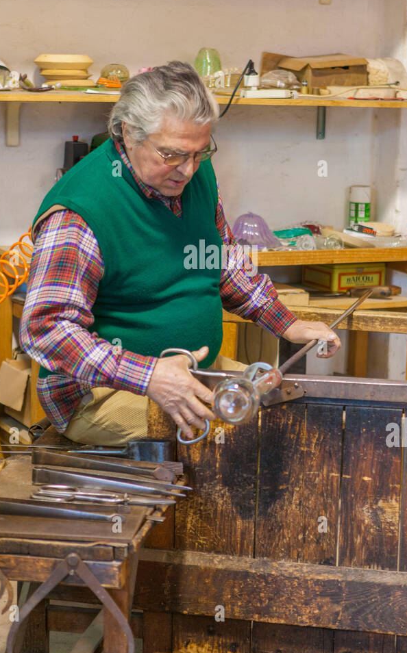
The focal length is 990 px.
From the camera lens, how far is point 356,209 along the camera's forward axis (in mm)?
4666

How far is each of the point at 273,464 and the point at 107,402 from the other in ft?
1.47

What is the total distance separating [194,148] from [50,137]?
2.01 meters

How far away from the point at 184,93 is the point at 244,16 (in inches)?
87.4

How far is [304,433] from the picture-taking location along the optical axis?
2.38 metres

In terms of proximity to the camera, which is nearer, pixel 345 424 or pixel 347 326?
pixel 345 424

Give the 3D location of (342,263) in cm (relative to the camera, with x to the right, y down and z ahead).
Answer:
(60, -27, 428)

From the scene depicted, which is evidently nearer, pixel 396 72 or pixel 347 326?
pixel 347 326

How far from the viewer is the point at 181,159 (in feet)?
7.83

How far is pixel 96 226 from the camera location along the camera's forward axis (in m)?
2.35

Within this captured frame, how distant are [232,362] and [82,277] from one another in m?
0.85

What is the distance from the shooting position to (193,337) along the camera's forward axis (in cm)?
259

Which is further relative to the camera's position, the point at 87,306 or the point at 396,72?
the point at 396,72

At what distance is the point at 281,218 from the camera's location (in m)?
4.66

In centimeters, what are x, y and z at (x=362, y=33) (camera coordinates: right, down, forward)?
(74, -138, 460)

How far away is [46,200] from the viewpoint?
244 cm

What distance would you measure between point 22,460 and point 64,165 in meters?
2.09

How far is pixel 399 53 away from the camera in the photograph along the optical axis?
4.48 meters

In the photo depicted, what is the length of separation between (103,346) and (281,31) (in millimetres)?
2694

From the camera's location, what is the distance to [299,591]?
2.42m

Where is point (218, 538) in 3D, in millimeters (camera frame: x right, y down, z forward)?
(36, 520, 2456)

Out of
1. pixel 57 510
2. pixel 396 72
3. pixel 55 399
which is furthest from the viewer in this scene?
pixel 396 72

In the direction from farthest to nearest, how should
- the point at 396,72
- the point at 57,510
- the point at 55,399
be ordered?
the point at 396,72, the point at 55,399, the point at 57,510
